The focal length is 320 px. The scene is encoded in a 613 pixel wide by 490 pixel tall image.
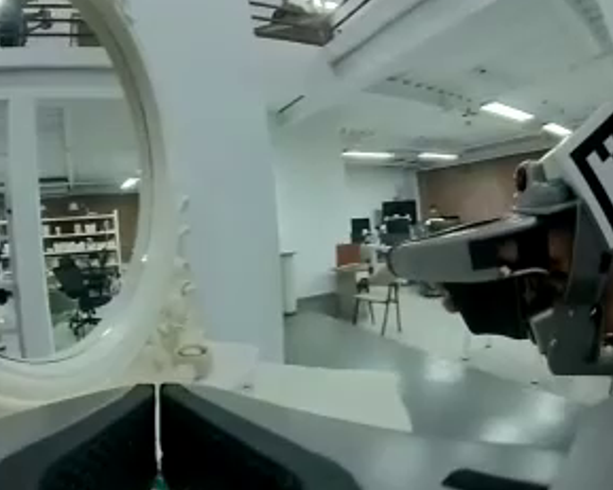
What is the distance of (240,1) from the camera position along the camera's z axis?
103.6 centimetres

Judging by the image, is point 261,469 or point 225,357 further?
point 225,357

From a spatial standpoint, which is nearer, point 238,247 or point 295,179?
point 238,247

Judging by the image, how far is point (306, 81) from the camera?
3.22m

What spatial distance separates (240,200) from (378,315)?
3849mm

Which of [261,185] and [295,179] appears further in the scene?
[295,179]

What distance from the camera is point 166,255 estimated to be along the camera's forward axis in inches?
20.98

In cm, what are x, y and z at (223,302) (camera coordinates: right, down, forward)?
(-21.4, 15.8, 85.0)

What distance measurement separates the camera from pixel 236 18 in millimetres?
1003

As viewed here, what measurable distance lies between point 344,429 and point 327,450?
0.040 feet

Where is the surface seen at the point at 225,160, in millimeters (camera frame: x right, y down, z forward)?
(-218, -246, 889)

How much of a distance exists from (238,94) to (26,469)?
1.08 m

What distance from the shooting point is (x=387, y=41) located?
2834 mm

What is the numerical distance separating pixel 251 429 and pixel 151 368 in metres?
0.49

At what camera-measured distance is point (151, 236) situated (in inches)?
20.27

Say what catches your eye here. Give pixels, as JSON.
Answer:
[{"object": "mirror", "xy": [18, 204]}]

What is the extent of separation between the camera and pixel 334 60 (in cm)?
326.7

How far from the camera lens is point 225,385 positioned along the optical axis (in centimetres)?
50.7
